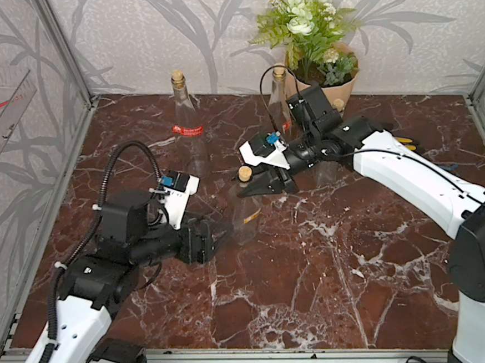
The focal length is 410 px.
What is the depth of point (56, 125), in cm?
111.7
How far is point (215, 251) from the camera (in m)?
0.675
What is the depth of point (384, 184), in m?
0.594
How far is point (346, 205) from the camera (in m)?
0.997
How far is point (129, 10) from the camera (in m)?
1.049
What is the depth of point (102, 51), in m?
1.143
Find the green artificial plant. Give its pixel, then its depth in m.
(312, 30), 0.960 m
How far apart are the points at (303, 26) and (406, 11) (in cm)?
30.5
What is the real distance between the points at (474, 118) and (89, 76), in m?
1.144
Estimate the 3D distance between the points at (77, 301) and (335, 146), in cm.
40.9
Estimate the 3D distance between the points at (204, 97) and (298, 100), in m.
0.602
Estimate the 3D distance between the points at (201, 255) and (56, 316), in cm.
22.3
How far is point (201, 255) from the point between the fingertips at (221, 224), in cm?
9.8
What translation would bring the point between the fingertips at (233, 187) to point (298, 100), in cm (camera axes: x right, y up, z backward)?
11.1, 15.3, 5.2
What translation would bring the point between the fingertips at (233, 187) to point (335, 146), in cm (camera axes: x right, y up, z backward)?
16.4, 7.7, 10.3
